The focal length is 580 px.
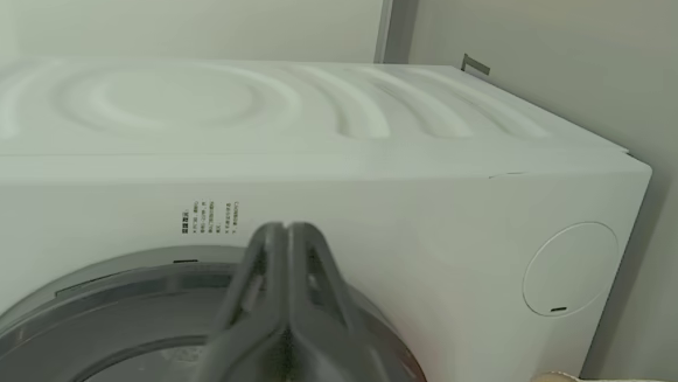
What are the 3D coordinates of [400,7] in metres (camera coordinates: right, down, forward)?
(0.100, -0.303, 0.965)

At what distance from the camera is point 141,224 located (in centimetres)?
37.1

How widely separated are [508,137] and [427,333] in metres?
0.181

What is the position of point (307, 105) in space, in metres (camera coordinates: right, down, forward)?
(-0.029, -0.076, 0.516)

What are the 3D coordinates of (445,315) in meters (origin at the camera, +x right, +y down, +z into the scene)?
(0.089, 0.107, 0.505)

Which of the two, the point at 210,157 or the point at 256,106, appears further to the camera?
the point at 256,106

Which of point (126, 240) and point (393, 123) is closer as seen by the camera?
point (126, 240)

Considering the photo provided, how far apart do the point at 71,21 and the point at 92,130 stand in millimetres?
503

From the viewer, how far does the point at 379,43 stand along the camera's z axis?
0.974 m

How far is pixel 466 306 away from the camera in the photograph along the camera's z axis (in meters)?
0.509

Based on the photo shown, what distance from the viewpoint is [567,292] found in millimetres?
533

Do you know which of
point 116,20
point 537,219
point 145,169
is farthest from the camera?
point 116,20

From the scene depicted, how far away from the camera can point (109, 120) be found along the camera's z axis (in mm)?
431

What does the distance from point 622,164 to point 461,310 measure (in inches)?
6.91

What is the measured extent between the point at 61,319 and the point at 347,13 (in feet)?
2.375

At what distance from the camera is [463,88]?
0.654 m

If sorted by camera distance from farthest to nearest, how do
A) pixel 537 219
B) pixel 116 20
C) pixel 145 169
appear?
pixel 116 20 → pixel 537 219 → pixel 145 169

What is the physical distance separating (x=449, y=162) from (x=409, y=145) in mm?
36

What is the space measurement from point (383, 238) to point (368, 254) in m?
0.016

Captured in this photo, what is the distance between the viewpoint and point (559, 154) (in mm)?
485

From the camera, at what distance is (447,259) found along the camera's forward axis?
478 millimetres

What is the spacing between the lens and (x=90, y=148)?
38.2cm

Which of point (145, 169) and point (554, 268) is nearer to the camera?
point (145, 169)
